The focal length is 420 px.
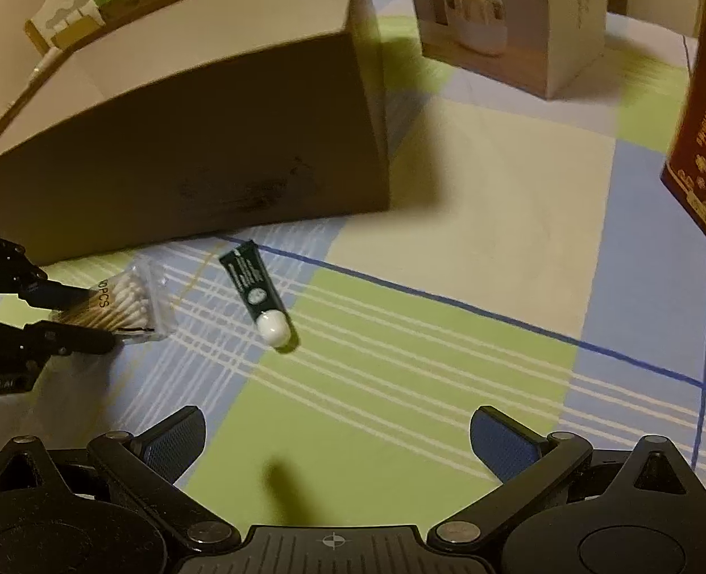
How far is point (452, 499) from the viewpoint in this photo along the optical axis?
0.522 ft

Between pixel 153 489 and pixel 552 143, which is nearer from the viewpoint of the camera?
pixel 153 489

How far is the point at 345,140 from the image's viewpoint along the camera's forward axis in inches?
8.32

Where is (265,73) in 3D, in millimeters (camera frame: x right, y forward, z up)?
(-39, 177, 100)

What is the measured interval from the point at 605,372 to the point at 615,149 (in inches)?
6.68

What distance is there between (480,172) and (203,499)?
24.7cm

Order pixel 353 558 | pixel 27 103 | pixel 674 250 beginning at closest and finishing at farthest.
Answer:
pixel 353 558 < pixel 674 250 < pixel 27 103

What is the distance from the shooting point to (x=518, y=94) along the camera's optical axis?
0.300 metres

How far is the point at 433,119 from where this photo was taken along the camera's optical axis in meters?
0.299

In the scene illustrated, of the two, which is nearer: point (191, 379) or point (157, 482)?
point (157, 482)

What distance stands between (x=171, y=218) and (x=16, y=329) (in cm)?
12.8

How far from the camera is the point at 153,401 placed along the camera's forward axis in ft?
0.701

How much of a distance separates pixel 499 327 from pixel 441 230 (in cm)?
6.9

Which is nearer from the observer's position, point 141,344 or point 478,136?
point 141,344

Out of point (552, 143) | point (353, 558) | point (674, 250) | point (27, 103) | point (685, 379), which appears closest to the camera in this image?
point (353, 558)

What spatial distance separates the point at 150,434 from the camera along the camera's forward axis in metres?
0.096

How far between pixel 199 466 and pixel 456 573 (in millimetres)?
174

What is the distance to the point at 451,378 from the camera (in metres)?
0.190

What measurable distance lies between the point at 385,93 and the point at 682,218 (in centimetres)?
24.8

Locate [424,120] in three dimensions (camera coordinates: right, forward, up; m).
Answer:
(0.054, 0.299, 0.124)

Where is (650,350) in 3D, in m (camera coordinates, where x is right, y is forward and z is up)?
(0.149, 0.173, -0.029)

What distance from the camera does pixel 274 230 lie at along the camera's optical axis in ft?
0.875

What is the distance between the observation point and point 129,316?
9.19 inches
